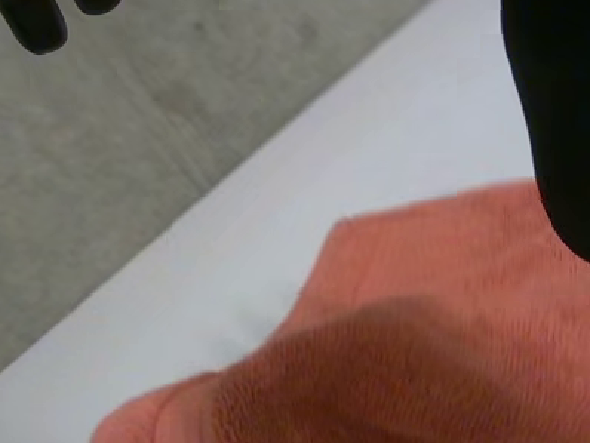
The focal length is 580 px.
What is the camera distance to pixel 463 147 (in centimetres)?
40.1

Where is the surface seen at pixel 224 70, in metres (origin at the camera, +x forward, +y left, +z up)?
(0.644, 0.080, 0.171)

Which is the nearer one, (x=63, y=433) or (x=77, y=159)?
(x=63, y=433)

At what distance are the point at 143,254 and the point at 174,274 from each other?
0.377 feet

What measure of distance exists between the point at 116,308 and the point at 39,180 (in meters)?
0.156

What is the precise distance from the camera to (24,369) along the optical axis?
550mm

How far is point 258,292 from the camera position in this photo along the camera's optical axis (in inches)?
15.86

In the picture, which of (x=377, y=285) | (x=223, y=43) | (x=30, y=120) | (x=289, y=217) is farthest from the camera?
(x=223, y=43)

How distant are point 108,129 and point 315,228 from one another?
11.14 inches

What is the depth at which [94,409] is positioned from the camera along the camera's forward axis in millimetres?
406

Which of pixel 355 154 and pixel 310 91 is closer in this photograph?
pixel 355 154

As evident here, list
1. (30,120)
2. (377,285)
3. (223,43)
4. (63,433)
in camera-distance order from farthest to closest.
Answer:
(223,43) → (30,120) → (63,433) → (377,285)

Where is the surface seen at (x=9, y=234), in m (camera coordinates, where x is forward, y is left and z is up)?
(0.564, 0.283, -0.013)

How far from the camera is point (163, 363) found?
403mm

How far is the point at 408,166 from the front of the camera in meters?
0.425

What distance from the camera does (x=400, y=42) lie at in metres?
0.696

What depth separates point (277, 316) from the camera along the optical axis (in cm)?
36.7

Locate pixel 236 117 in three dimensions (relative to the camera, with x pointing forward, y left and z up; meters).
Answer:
(0.660, 0.067, 0.120)

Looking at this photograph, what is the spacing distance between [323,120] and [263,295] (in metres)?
0.281

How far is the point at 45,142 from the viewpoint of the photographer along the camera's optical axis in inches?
22.29

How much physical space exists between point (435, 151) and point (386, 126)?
0.314ft

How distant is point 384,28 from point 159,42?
298mm

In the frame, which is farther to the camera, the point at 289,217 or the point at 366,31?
the point at 366,31
